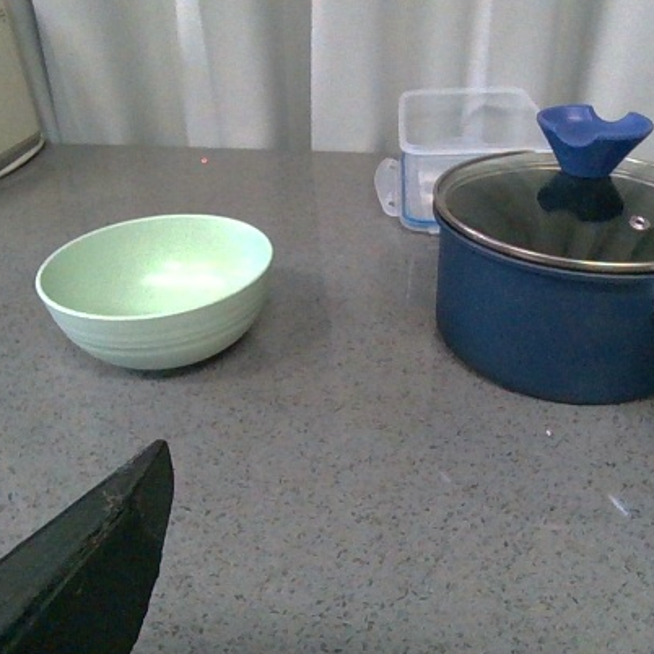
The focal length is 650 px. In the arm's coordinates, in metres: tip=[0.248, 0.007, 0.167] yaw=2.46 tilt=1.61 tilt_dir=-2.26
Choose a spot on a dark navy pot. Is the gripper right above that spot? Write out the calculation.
Dark navy pot: at (584, 282)
Going straight down, the gripper lands: below the picture
Offset right in the picture ≈ 0.093 m
Offset up in the picture ≈ 0.209 m
Picture right, in the arm's axes = (cos(yaw), sin(yaw)) = (cos(2.46), sin(2.46)) = (-0.777, 0.630)
Picture up, in the arm's axes = (-sin(yaw), cos(yaw)) = (-0.630, -0.777)
Move = offset right · picture right + offset up · picture up = 0.093 · (-0.777, 0.630) + 0.209 · (-0.630, -0.777) = (-0.204, -0.104) m
Goal = tip + move = (0.248, 0.007) + (-0.204, -0.104) = (0.044, -0.097) m
Length of the move = √((-0.204)² + (-0.104)²) = 0.229 m
Lined up (within 0.02 m)? 0.229 ≥ 0.02, so no
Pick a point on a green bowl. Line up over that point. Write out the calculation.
Green bowl: at (156, 290)
Going straight down, the gripper lands: below the picture
Offset right in the picture ≈ -0.161 m
Offset up in the picture ≈ 0.320 m
Picture right, in the arm's axes = (cos(yaw), sin(yaw)) = (cos(2.46), sin(2.46)) = (-0.777, 0.630)
Picture up, in the arm's axes = (-sin(yaw), cos(yaw)) = (-0.630, -0.777)
Move = offset right · picture right + offset up · picture up = -0.161 · (-0.777, 0.630) + 0.320 · (-0.630, -0.777) = (-0.077, -0.350) m
Goal = tip + move = (0.248, 0.007) + (-0.077, -0.350) = (0.171, -0.343) m
Length of the move = √((-0.077)² + (-0.350)²) = 0.358 m
Lined up before moving (within 0.02 m)? 0.358 ≥ 0.02, so no
